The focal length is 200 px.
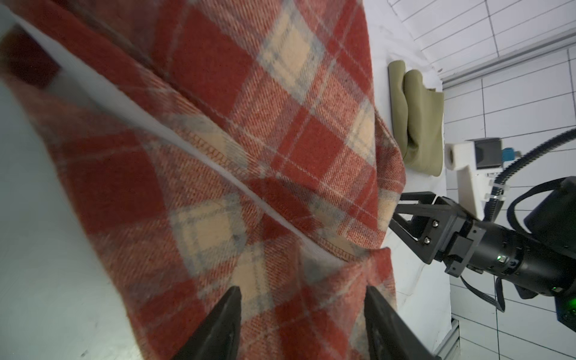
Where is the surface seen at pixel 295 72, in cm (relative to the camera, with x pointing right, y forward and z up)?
(-0.2, 14.3, 7.2)

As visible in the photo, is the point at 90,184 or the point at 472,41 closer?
the point at 90,184

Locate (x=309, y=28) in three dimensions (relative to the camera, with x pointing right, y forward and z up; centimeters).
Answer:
(0.7, 13.6, 9.6)

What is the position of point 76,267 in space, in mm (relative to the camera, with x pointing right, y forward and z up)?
(-127, 115, -46)

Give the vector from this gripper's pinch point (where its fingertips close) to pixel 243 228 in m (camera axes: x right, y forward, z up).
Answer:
(-0.042, 0.064, 0.016)

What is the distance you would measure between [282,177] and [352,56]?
0.338 ft

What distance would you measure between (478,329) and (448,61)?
74.0 cm

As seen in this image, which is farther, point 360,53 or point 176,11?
point 360,53

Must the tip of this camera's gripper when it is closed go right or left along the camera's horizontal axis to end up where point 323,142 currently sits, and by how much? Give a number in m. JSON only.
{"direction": "right", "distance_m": 0.021}

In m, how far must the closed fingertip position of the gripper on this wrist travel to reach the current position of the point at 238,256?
0.074

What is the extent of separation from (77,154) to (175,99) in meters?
0.058

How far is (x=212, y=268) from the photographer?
0.461ft

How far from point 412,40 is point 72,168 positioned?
0.585 metres

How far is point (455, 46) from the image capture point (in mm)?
571

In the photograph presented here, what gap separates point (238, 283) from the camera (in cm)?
14.8

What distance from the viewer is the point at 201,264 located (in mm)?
137

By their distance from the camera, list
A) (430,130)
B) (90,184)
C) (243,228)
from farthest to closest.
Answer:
1. (430,130)
2. (243,228)
3. (90,184)

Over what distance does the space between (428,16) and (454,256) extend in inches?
21.81

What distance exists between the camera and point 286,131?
154mm

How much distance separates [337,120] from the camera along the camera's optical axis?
0.168m

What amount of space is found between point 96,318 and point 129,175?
8.1 cm

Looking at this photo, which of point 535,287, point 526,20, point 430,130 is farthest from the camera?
point 526,20

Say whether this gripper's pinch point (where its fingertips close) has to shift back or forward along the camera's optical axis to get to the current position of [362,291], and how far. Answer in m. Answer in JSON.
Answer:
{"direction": "forward", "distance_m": 0.055}

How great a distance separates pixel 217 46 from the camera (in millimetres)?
121

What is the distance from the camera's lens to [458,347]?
595 mm

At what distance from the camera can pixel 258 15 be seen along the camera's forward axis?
122 mm

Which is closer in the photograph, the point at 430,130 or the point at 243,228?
the point at 243,228
